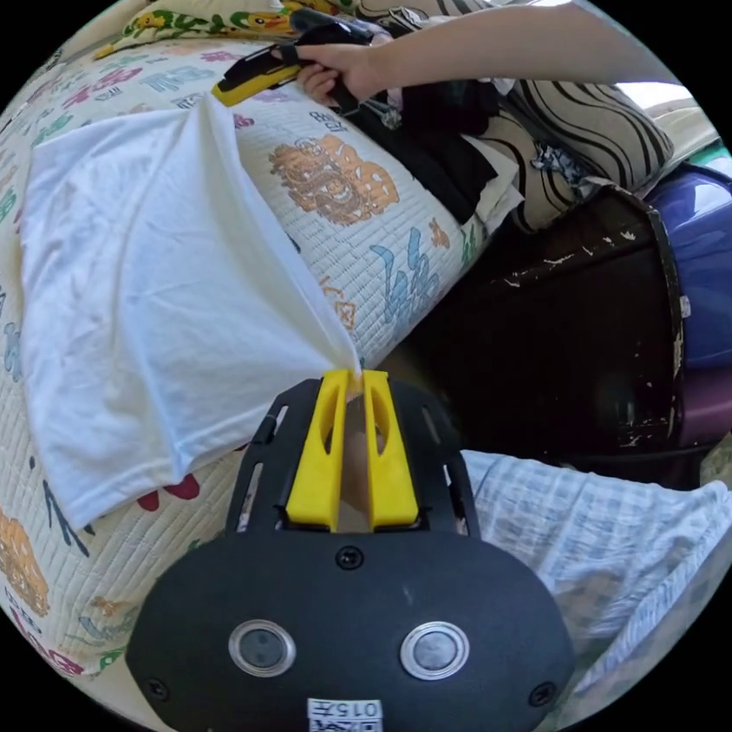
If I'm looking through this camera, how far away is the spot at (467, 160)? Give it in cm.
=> Approx. 47.2 cm
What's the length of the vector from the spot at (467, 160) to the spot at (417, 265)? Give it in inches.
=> Approx. 16.6 in
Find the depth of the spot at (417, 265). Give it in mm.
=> Approx. 392 mm
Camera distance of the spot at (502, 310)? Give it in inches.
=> Approx. 22.5 in
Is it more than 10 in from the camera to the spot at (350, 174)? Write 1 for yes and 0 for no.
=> 1
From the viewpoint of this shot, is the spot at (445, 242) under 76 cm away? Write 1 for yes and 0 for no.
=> 1
